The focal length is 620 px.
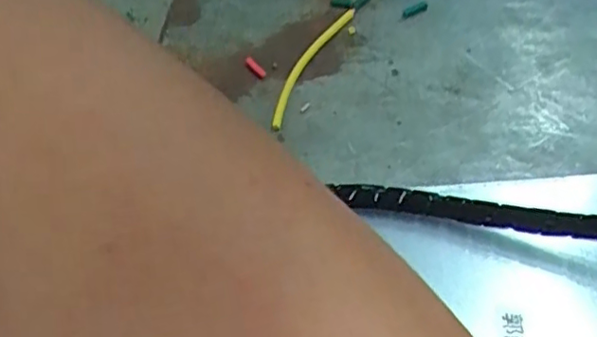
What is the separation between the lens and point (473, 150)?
288 millimetres

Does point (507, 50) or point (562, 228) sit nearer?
point (562, 228)

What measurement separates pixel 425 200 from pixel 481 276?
0.121 ft

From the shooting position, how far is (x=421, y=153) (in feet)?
0.952

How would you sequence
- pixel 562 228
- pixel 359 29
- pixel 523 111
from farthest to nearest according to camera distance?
pixel 359 29 → pixel 523 111 → pixel 562 228

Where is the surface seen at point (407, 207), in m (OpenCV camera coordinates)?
(0.044, 0.016, 0.250)

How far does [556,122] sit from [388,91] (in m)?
0.080

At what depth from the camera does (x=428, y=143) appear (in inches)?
11.48

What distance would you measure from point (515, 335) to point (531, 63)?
14.0 centimetres

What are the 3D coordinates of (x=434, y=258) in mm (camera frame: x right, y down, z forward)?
(54, 35, 245)

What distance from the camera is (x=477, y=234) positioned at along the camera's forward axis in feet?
0.803

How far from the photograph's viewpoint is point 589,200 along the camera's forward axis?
0.870 ft

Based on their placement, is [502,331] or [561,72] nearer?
[502,331]

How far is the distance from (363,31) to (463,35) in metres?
0.051

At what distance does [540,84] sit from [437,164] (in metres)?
0.067

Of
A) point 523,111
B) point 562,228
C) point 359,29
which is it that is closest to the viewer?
point 562,228

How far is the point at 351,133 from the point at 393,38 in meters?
0.063

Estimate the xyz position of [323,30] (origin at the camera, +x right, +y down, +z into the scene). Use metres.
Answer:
(0.013, -0.073, 0.329)

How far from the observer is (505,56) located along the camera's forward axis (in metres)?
0.309

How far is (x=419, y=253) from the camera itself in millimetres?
247

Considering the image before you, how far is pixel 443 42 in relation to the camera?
0.314m

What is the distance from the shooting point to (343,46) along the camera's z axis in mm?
321

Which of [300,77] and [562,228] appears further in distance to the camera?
[300,77]
